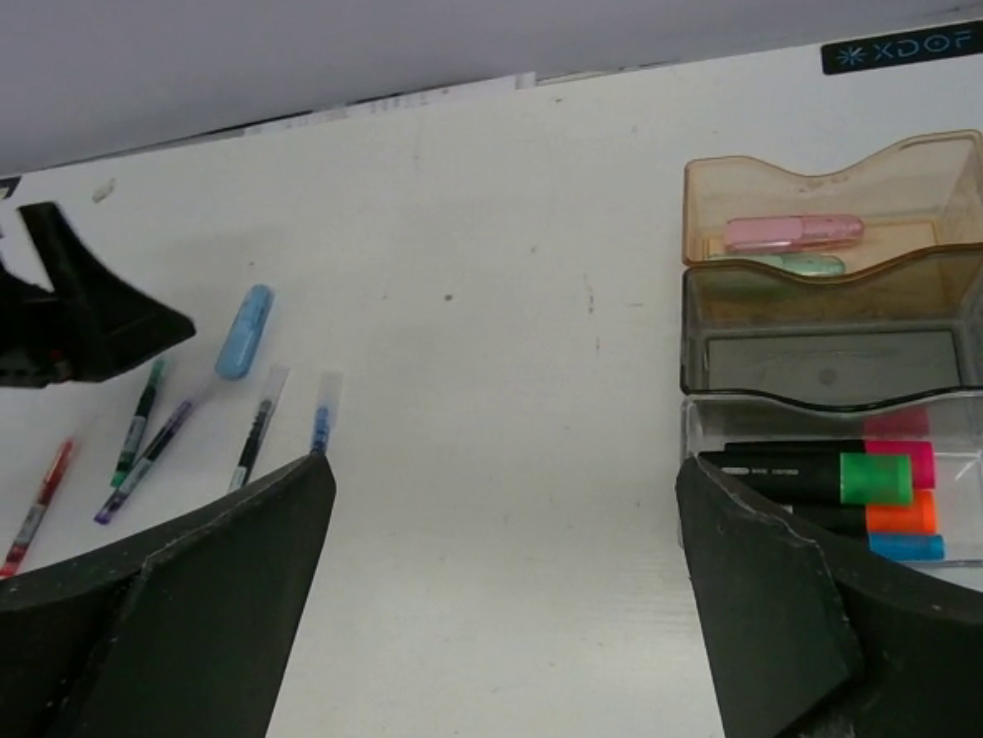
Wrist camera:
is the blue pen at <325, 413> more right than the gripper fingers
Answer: nope
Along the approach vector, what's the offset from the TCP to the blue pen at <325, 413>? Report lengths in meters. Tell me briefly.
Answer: 0.211 m from the fingertips.
